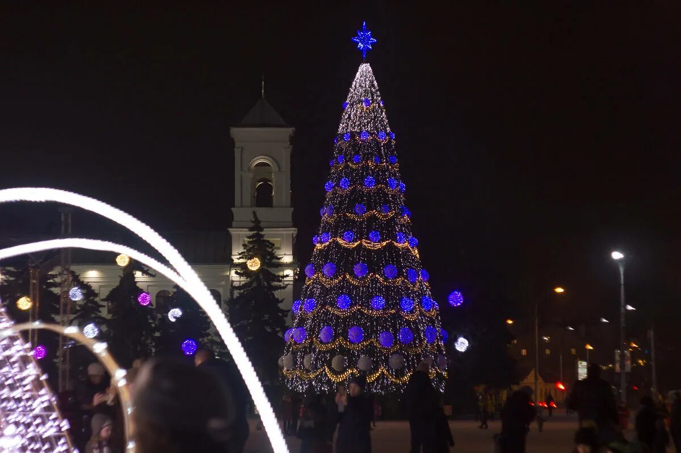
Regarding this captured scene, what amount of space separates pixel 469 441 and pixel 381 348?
794cm

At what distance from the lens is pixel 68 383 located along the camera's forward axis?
98.4 feet

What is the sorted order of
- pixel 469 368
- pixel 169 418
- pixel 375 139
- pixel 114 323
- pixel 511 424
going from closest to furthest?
pixel 169 418, pixel 511 424, pixel 375 139, pixel 469 368, pixel 114 323

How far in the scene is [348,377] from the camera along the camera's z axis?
33.5 metres

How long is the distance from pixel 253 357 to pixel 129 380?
1525 inches

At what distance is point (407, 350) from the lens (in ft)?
110

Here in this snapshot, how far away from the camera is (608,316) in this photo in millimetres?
53438

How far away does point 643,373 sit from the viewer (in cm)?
7775

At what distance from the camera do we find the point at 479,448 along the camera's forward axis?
77.4 ft

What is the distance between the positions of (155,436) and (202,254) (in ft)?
239

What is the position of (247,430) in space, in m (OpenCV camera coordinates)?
(-0.85, 1.85, 9.38)

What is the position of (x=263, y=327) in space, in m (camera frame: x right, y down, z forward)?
(-3.72, 4.88, 49.78)

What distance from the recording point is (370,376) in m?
33.6

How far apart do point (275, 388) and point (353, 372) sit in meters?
11.1

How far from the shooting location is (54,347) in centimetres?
4319

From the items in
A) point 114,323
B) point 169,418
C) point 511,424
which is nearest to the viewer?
point 169,418

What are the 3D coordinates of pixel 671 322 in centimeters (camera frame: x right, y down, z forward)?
(1508, 440, 4725)

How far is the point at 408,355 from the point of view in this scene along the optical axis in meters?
33.8

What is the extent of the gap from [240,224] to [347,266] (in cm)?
3191

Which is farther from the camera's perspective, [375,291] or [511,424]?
[375,291]

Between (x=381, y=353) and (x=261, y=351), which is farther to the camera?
(x=261, y=351)

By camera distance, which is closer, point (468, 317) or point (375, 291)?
point (375, 291)

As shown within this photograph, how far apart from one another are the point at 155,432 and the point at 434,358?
3080 cm
